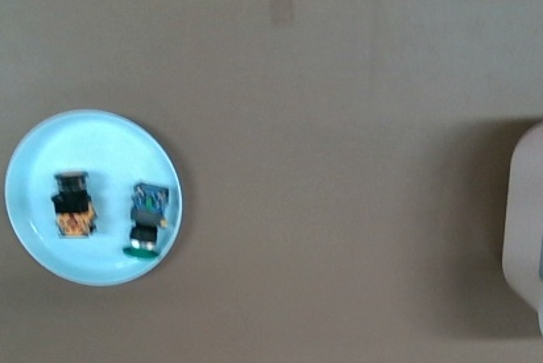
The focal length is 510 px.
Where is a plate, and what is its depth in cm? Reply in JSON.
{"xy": [100, 143], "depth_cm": 53.8}
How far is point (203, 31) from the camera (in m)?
0.514
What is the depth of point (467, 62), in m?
0.525
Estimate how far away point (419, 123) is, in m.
0.540
